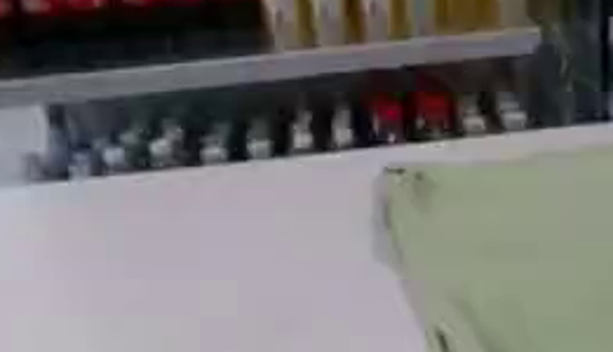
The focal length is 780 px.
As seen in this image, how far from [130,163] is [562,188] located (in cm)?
98.7

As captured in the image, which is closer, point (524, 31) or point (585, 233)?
point (585, 233)

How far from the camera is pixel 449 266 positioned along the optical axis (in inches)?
14.86

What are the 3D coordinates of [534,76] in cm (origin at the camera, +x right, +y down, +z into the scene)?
(39.0, -17.2, 128.9)

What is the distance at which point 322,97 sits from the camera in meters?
1.492

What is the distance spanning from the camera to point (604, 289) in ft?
1.109

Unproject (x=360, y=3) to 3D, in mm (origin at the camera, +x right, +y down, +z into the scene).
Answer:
(90, -274, 1247)

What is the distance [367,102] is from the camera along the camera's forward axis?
1.378m

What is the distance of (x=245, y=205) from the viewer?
1.640 ft

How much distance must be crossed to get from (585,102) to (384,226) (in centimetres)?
85.9

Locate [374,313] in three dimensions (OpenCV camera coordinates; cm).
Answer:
(3.2, 6.3, 35.8)

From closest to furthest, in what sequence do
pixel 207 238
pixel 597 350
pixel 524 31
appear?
1. pixel 597 350
2. pixel 207 238
3. pixel 524 31

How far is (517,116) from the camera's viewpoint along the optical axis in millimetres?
1286

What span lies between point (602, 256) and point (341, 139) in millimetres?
952

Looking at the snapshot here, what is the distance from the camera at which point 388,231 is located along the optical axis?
0.434 metres

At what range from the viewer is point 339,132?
133.3 cm

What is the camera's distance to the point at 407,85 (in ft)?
4.663

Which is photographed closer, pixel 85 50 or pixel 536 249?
pixel 536 249

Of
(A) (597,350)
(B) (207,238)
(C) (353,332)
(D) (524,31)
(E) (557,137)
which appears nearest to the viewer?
(A) (597,350)

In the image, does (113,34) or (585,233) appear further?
(113,34)

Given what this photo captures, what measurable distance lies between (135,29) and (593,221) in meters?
1.008

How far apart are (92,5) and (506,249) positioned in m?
1.013

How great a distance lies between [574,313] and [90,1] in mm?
1078
